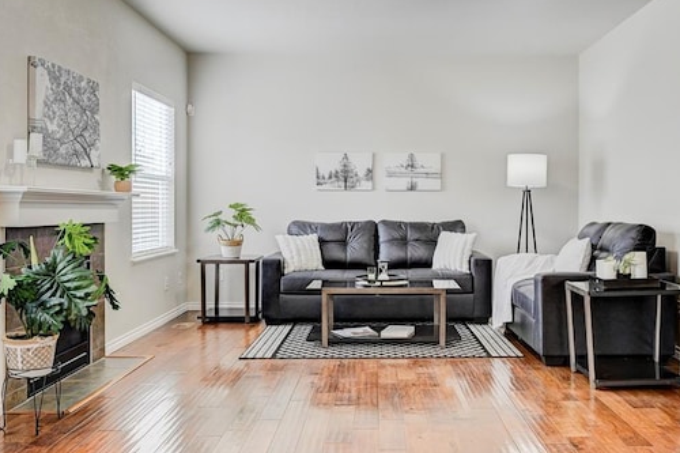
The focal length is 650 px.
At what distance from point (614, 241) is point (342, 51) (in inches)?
131

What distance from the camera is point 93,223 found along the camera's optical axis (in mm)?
4483

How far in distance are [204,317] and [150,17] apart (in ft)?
8.89

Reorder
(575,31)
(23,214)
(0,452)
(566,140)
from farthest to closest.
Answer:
(566,140), (575,31), (23,214), (0,452)

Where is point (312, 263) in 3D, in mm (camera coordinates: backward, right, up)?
(-6126, -260, -345)

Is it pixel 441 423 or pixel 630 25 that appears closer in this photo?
pixel 441 423

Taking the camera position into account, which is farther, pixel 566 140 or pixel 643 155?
pixel 566 140

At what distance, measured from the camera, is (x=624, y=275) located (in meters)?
3.96

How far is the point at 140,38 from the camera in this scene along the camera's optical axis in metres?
5.48

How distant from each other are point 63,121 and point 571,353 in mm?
3560

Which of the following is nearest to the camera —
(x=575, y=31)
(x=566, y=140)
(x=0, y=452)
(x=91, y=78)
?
(x=0, y=452)

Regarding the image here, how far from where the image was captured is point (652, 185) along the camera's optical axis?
490 centimetres

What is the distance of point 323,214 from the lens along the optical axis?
6.84 m

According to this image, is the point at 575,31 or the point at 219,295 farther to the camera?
the point at 219,295

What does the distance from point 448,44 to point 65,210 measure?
3856mm

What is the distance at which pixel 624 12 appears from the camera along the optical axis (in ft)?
16.9

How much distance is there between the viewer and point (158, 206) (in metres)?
6.14

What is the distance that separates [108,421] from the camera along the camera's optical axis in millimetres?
3349

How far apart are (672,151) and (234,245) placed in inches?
152

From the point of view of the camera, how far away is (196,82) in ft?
22.3

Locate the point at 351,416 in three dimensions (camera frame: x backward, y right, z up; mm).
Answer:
(-3347, 62, -977)

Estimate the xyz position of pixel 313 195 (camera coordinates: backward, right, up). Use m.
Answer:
(-6.84, -0.28, 0.33)

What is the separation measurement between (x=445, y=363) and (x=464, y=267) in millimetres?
1604
